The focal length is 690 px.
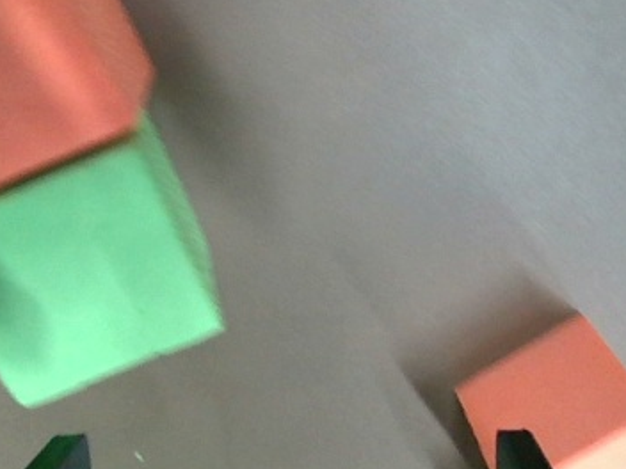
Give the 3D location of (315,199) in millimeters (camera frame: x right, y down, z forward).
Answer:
(1, -12, 244)

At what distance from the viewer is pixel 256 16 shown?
0.21 meters

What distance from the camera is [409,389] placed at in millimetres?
288

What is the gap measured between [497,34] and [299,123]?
0.07m

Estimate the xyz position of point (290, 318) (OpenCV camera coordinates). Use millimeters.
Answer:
(-8, 32, 266)

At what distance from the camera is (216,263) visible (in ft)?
0.83

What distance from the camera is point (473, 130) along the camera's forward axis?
9.39 inches

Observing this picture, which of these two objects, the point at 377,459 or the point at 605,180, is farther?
the point at 377,459

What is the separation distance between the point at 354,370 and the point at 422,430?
0.152 ft

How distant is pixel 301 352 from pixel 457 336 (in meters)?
0.06

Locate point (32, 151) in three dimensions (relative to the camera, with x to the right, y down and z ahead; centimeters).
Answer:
(-6.6, -2.0, 16.3)

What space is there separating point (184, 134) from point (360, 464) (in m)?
0.17

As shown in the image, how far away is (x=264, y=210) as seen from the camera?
0.801 ft

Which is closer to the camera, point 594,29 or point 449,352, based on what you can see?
point 594,29

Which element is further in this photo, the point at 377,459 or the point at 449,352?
the point at 377,459

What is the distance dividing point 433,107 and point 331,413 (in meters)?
0.13

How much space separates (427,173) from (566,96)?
0.183 feet

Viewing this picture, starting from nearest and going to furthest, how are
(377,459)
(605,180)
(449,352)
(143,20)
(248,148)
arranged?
(143,20), (248,148), (605,180), (449,352), (377,459)

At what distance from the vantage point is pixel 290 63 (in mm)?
220

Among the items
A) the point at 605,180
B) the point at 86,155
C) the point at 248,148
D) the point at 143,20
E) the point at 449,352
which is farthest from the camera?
the point at 449,352

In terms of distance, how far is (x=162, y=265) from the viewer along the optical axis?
0.18 m

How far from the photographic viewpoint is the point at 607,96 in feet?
0.78

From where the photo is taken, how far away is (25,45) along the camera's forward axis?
0.505ft
